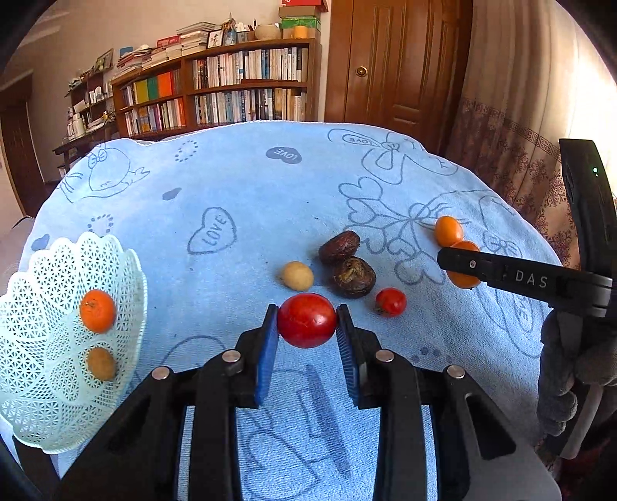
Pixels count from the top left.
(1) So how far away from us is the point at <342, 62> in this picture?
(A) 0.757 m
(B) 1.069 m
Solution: B
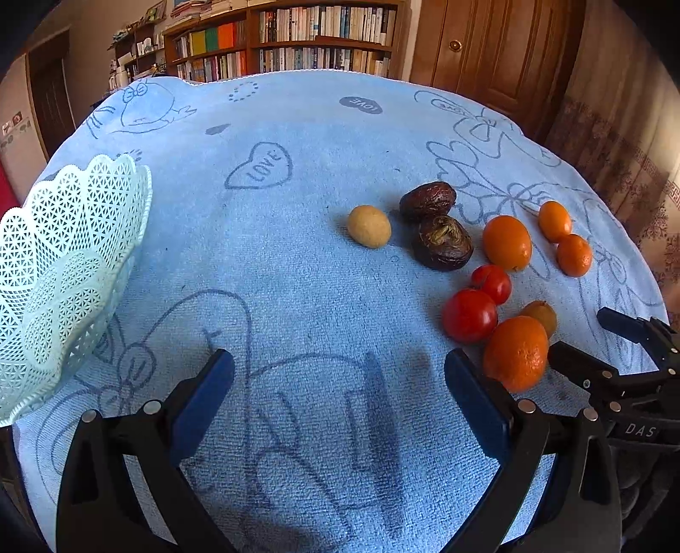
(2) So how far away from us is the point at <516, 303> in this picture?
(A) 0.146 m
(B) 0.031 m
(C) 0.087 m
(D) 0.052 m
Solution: A
